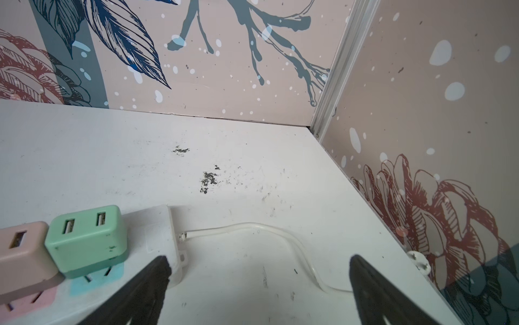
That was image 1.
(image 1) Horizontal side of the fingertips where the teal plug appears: left
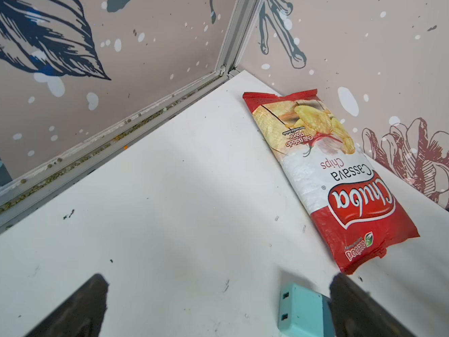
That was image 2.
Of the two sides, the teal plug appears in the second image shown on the right.
